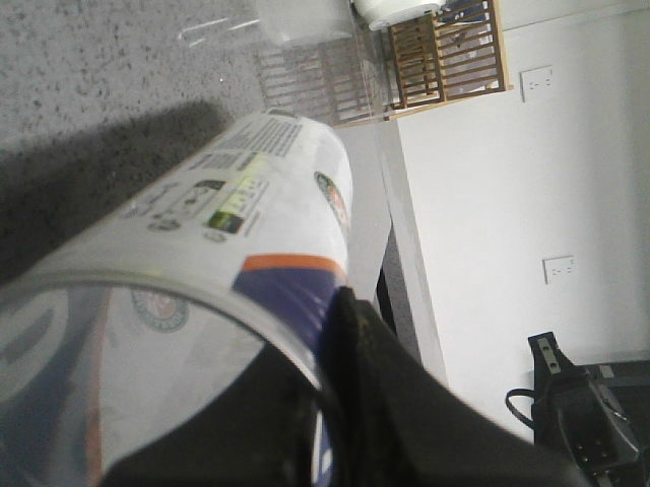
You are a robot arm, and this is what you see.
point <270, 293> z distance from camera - 104 millimeters
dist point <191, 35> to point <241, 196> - 143 millimeters
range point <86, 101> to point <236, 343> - 95 millimeters
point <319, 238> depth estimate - 136 millimeters
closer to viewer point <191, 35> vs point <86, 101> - point <86, 101>
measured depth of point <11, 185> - 135 millimeters
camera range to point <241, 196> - 137 millimeters
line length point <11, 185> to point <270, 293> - 83 millimeters
